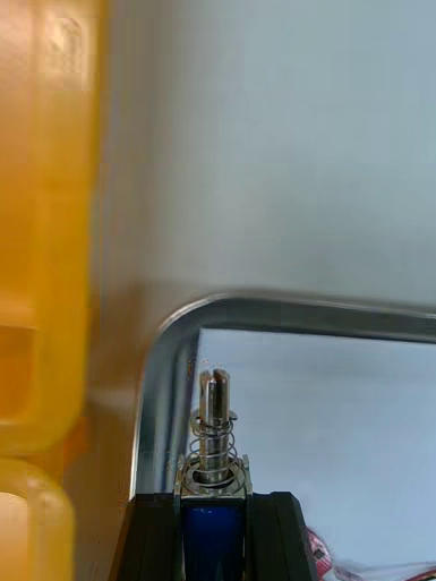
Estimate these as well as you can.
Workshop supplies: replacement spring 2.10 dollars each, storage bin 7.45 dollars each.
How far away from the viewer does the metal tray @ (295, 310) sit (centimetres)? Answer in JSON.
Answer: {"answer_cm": 18.6}
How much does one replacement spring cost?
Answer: 2.10 dollars
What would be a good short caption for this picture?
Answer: Spring-loaded gripper tip above a tray
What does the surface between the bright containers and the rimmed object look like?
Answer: It is a smooth, brownish surface that looks a little blurry.
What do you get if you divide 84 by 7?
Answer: Dividing 84 by 7 gives 12.
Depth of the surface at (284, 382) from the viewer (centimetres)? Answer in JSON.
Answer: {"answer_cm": 22.5}
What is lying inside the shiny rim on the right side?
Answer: A flat white sheet-like surface lies inside the shiny rim.
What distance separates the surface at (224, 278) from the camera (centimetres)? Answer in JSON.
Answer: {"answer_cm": 20.8}
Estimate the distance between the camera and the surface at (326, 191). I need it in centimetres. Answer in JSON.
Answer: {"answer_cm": 20.1}
